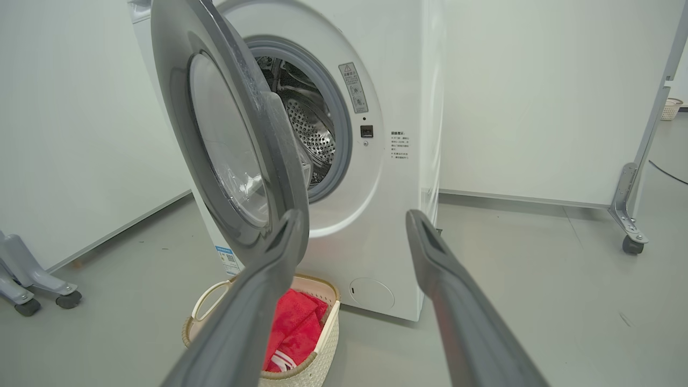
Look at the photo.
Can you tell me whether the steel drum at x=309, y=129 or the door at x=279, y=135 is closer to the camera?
the door

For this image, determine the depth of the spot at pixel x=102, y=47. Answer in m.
0.926 m

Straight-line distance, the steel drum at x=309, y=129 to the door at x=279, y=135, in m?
0.277 m

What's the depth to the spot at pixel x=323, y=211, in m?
0.578 m

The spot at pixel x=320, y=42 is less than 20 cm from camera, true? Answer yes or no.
no

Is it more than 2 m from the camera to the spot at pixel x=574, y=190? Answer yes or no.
no

